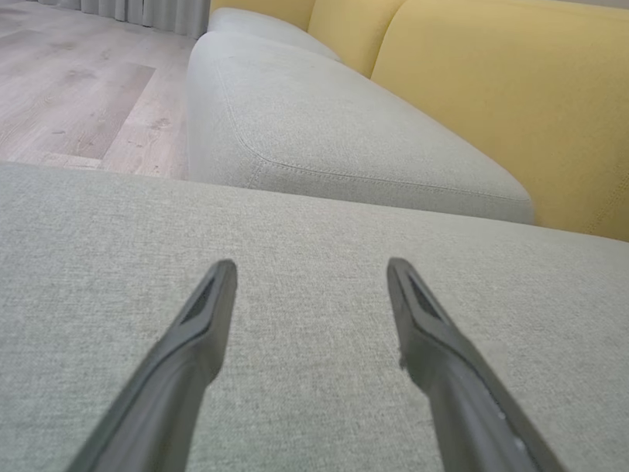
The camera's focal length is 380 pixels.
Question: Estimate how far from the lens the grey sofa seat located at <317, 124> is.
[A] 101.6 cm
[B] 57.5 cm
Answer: B

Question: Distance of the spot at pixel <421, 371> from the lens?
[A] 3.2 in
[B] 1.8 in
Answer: A

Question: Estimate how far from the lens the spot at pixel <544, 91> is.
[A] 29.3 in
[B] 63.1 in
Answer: A

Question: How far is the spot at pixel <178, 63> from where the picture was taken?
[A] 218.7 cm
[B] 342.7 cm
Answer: A

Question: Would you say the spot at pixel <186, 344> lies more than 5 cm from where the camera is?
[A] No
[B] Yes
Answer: B

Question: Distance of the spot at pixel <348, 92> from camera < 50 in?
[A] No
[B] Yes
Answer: B

